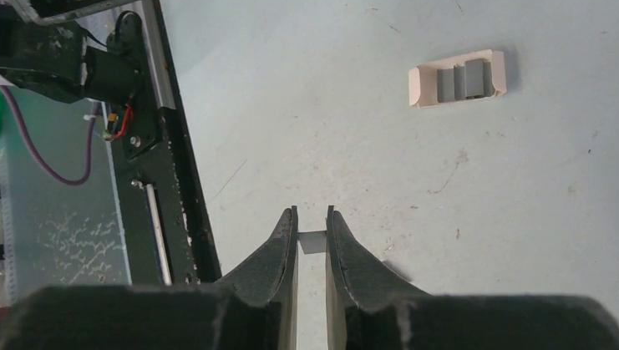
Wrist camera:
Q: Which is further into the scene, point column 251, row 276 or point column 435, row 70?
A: point column 435, row 70
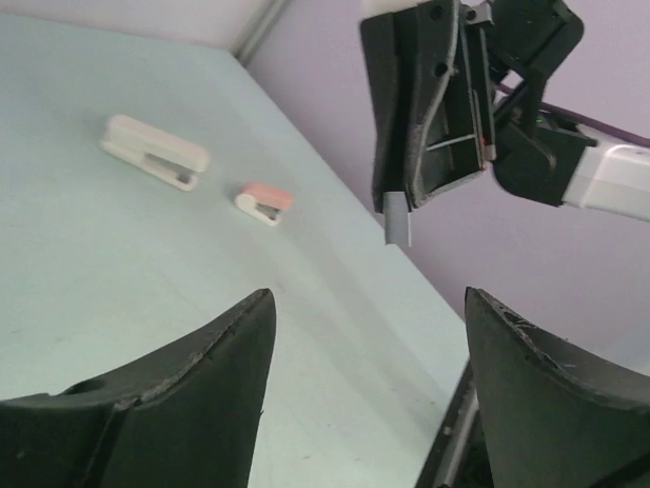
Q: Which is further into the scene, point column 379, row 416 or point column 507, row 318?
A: point column 379, row 416
